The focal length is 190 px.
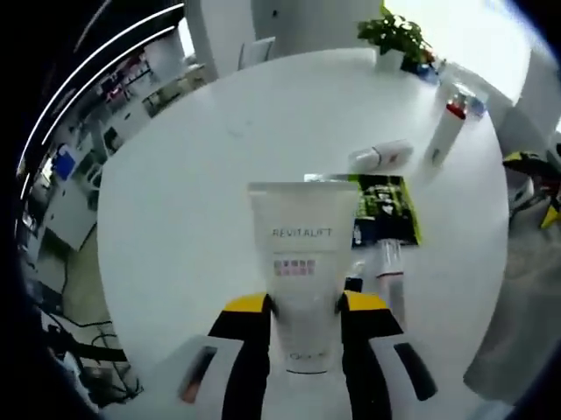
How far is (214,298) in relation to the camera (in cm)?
19.4

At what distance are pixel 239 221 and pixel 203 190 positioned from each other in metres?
0.102

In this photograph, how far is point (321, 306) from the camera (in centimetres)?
9.7

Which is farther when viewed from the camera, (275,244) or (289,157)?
(289,157)

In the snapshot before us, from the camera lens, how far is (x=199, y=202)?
0.271 m

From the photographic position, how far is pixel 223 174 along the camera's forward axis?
0.978 feet

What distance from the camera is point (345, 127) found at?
1.137ft

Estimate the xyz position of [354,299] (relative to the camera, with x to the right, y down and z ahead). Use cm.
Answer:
(3.2, 4.8, 9.4)

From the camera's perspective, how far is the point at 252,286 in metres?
0.202

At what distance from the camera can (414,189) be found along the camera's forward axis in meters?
0.257

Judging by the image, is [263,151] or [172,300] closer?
[172,300]

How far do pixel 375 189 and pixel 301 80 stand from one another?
52.3 cm

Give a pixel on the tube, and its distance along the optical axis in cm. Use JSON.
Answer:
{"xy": [302, 262], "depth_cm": 8.8}

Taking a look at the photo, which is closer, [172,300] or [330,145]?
[172,300]

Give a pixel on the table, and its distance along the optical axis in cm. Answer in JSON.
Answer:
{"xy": [193, 175], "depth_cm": 30.7}

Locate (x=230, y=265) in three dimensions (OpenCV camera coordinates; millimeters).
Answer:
(-85, 63, 216)

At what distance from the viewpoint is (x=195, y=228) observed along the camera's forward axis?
247 millimetres

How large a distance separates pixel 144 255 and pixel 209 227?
0.472 ft

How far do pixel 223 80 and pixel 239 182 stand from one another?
2.449 feet
